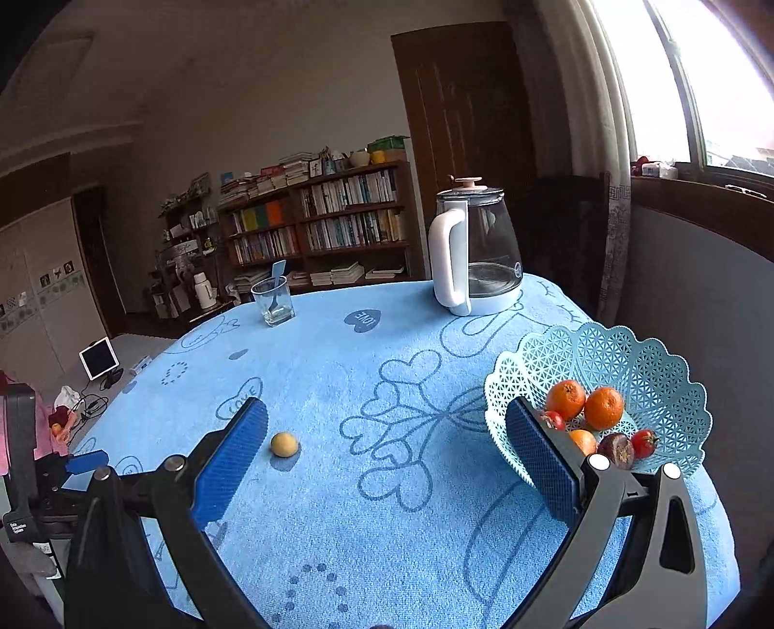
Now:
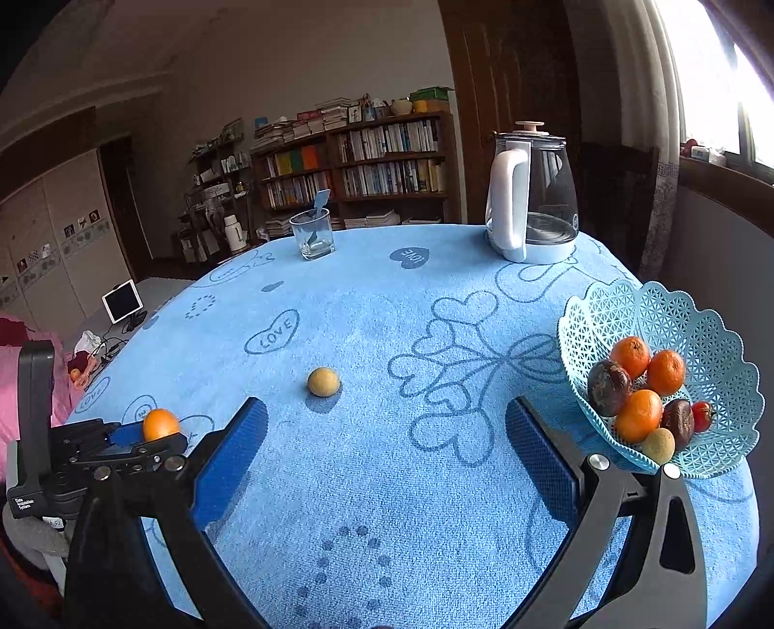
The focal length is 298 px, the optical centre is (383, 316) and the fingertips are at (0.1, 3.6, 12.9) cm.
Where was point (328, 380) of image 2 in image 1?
[288, 443]
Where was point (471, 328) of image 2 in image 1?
[415, 387]
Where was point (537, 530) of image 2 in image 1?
[474, 562]
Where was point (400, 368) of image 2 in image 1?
[350, 429]
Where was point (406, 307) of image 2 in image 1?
[356, 371]
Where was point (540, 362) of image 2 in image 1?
[478, 414]
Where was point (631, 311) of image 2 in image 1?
[568, 354]
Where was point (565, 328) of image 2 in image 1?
[495, 383]
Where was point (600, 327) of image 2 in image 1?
[536, 374]
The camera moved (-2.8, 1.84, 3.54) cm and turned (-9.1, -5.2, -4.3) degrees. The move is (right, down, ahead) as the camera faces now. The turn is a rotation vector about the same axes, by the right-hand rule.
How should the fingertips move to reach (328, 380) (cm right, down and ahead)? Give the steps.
Same point in image 1: (288, 443)
Lens distortion: too large to triangulate
Depth by eye ≈ 23.7 cm
Right of the camera ≈ -4.5 cm
Down from the camera ≈ 5.2 cm
From the fingertips = (right, down, depth) - fingertips = (-4.5, 5.2, 23.7) - (0.1, 3.6, 12.9) = (-4.6, 1.6, 10.8) cm
If I closed now, would that point be between the fingertips? no
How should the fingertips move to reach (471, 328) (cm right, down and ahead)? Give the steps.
Same point in image 1: (415, 387)
Lens distortion: too large to triangulate
Depth by eye ≈ 28.6 cm
Right of the camera ≈ 8.7 cm
Down from the camera ≈ 1.1 cm
From the fingertips = (right, down, depth) - fingertips = (8.7, 1.1, 28.6) - (0.1, 3.6, 12.9) = (8.6, -2.5, 15.7) cm
If I closed now, would that point be between the fingertips? no
